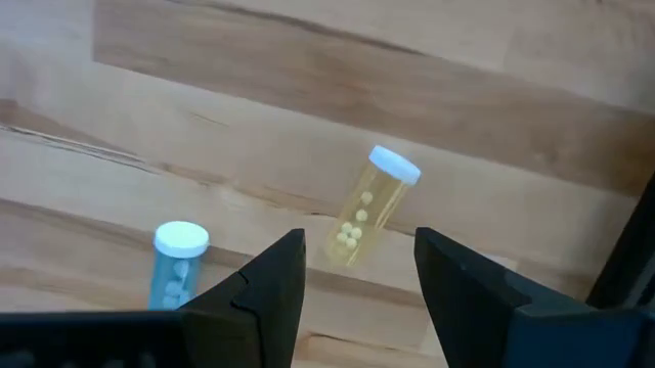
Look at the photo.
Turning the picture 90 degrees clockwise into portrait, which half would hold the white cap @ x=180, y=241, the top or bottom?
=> Top.
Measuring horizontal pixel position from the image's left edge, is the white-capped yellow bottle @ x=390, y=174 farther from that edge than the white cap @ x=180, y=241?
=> Yes.
